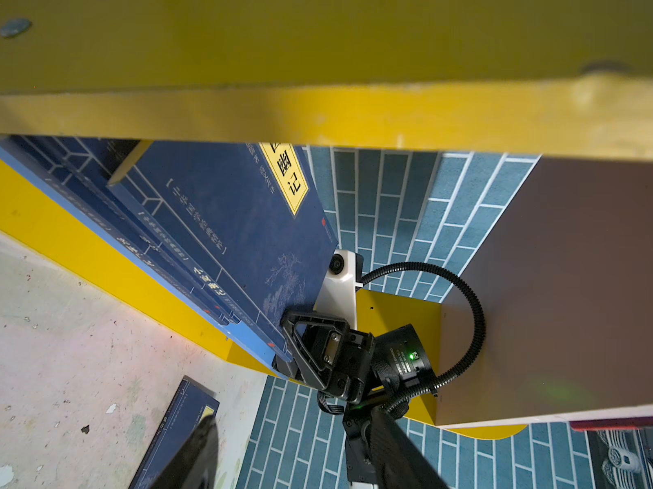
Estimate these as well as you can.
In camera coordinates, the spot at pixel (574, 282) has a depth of two hundred one millimetres.
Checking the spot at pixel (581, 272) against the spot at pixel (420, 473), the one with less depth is the spot at pixel (420, 473).
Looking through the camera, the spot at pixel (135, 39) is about seventy millimetres away.
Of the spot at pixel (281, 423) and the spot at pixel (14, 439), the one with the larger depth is the spot at pixel (281, 423).
